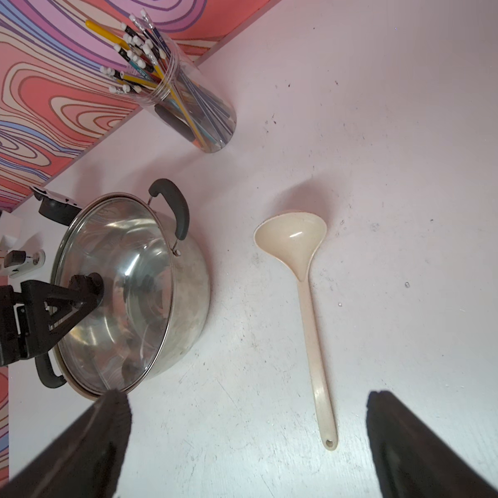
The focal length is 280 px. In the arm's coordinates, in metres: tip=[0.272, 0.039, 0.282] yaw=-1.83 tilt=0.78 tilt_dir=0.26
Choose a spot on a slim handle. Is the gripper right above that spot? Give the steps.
Slim handle: at (325, 419)
Spot straight below the gripper: (356, 336)
Gap right in the picture ≈ -0.042 m
Gap up in the picture ≈ -0.093 m
Picture right, in the arm's axes = (cos(yaw), sin(yaw)) = (cos(-1.83), sin(-1.83)) = (-0.256, -0.967)
Picture up, in the arm's axes = (-sin(yaw), cos(yaw)) = (0.967, -0.256)
Move = gap right × picture right + gap up × picture up = -0.042 × (-0.256, -0.967) + (-0.093) × (0.967, -0.256) = (-0.079, 0.064) m
Goal = tip + move = (0.272, 0.039) + (-0.079, 0.064) = (0.193, 0.103) m
Length of the move = √((-0.079)² + 0.064²) = 0.102 m
Lined up (within 0.02 m)? 0.102 ≥ 0.02, so no
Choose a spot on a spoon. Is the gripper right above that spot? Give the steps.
Spoon: at (289, 235)
Spot straight below the gripper: (356, 336)
Gap right in the picture ≈ -0.075 m
Gap up in the picture ≈ 0.121 m
Picture right, in the arm's axes = (cos(yaw), sin(yaw)) = (cos(-1.83), sin(-1.83)) = (-0.256, -0.967)
Picture up, in the arm's axes = (-sin(yaw), cos(yaw)) = (0.967, -0.256)
Move = gap right × picture right + gap up × picture up = -0.075 × (-0.256, -0.967) + 0.121 × (0.967, -0.256) = (0.136, 0.042) m
Goal = tip + move = (0.272, 0.039) + (0.136, 0.042) = (0.408, 0.081) m
Length of the move = √(0.136² + 0.042²) = 0.142 m
Lined up (within 0.02 m)? 0.142 ≥ 0.02, so no
